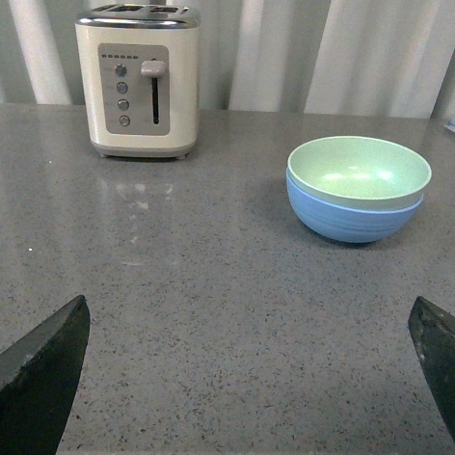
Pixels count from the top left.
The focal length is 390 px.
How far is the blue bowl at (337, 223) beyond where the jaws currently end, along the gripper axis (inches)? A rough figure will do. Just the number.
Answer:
9
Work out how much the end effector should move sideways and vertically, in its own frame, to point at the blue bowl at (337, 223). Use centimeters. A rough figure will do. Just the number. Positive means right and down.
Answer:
+11, +10
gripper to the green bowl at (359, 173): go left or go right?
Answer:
right
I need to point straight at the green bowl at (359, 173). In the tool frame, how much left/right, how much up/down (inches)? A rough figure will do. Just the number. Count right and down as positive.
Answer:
+6, +4
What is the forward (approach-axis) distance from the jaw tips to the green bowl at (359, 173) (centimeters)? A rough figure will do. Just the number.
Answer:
34
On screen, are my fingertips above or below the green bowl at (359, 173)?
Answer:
below
